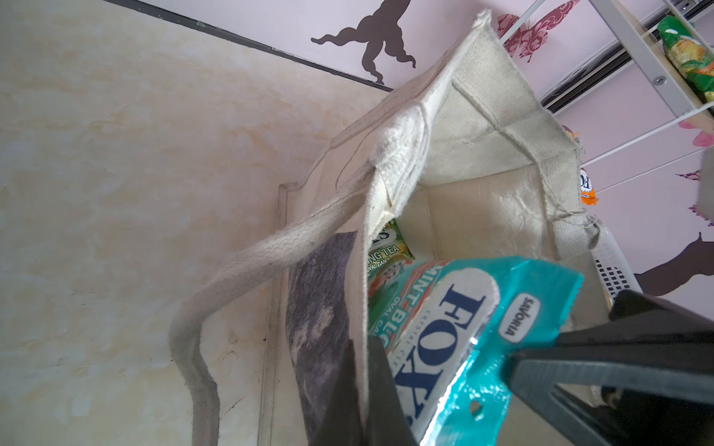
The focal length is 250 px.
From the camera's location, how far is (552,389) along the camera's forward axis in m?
0.10

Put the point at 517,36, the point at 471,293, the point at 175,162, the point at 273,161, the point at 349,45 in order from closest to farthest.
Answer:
the point at 471,293 → the point at 175,162 → the point at 273,161 → the point at 349,45 → the point at 517,36

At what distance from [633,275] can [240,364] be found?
811mm

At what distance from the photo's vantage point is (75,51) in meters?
0.32

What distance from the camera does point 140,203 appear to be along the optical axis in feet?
0.96

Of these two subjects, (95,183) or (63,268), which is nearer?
(63,268)

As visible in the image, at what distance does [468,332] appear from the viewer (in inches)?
4.50

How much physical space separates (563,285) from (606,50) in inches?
34.87

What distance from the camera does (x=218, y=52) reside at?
0.42 meters

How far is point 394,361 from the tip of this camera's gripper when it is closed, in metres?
0.04

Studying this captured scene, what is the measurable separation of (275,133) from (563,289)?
410 mm

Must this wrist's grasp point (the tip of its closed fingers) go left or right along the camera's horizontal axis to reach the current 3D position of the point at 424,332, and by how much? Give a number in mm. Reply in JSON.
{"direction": "right", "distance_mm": 33}

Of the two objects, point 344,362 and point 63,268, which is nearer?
point 344,362

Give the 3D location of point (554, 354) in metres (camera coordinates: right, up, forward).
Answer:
(0.077, -0.053, 0.099)

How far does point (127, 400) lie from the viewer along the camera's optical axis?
233 millimetres

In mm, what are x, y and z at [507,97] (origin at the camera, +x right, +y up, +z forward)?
(98, 72, 166)

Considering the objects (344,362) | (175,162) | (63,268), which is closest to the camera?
(344,362)

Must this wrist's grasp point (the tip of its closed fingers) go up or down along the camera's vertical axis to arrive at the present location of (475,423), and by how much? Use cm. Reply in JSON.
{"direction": "down", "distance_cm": 3.0}

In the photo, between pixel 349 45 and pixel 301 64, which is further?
pixel 349 45

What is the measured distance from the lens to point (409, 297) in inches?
5.80

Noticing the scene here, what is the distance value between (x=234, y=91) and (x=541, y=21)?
676 mm

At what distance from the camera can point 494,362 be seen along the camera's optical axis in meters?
0.11

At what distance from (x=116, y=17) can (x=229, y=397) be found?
509 millimetres

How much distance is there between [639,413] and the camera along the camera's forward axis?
4.25 inches

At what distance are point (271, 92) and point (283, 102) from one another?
2.6 centimetres

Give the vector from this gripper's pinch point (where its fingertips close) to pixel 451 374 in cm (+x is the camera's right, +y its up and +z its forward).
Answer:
(3.9, -1.3, 1.2)

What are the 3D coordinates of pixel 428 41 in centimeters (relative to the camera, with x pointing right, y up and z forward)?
(15.3, 36.2, 56.5)
